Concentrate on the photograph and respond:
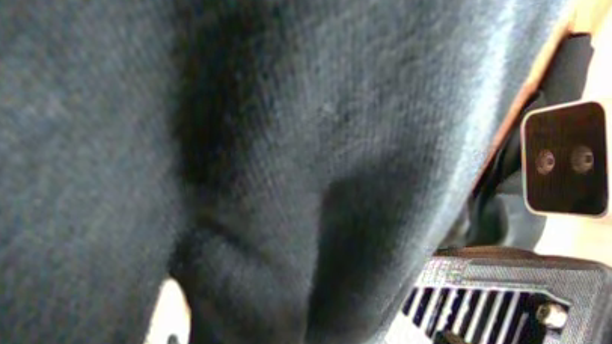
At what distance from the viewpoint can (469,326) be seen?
0.156 meters

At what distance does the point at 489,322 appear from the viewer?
15.7cm

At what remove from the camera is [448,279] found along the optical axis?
0.153 metres

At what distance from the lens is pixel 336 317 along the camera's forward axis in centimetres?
10.2

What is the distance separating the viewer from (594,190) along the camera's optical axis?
0.609 feet

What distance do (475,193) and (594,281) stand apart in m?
0.268

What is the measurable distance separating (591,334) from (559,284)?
0.056 ft

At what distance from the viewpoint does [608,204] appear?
0.587ft

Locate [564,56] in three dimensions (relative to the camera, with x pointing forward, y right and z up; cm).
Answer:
(43.6, 22.3, 10.0)

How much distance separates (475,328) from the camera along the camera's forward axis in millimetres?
157

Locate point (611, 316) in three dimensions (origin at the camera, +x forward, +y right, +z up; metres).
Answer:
(0.150, 0.092, -0.043)

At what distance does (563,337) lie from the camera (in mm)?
154

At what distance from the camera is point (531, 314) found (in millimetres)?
158

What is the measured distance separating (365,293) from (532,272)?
75 millimetres

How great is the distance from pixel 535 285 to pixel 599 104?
0.075 metres

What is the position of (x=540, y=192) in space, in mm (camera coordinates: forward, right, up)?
(208, 97, -9)
